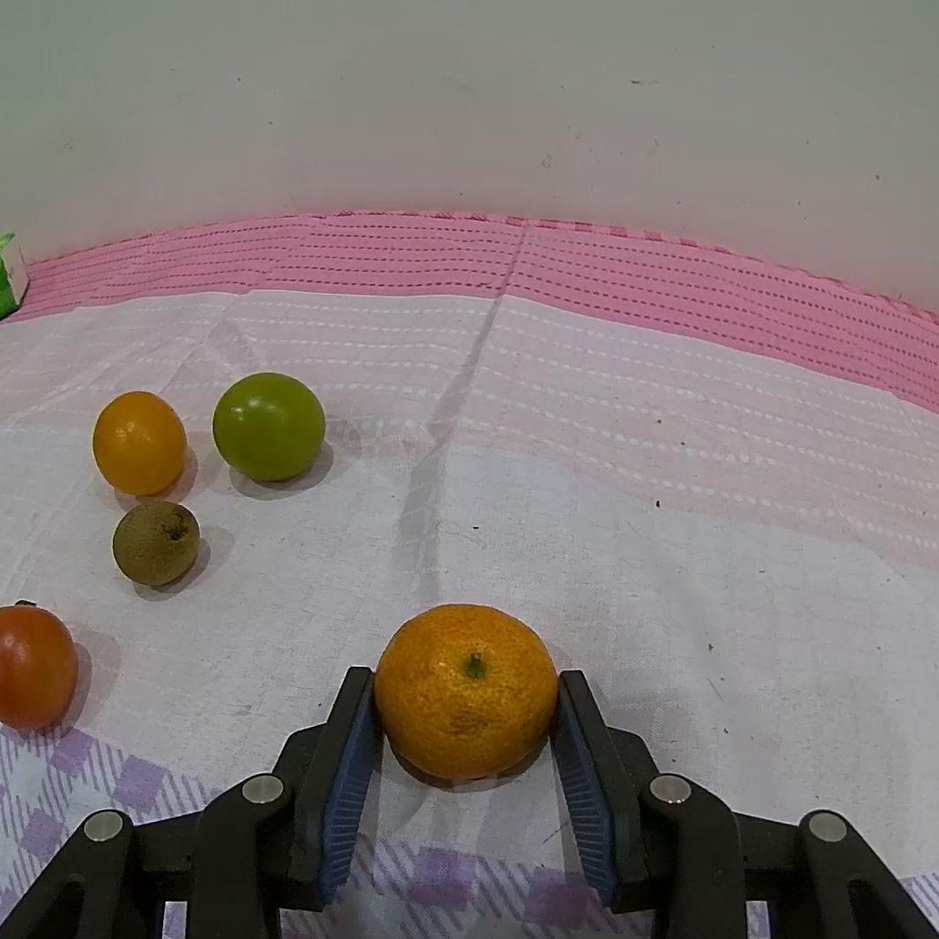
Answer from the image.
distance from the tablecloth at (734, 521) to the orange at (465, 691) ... 116 mm
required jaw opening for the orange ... 37 mm
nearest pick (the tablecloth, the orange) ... the orange
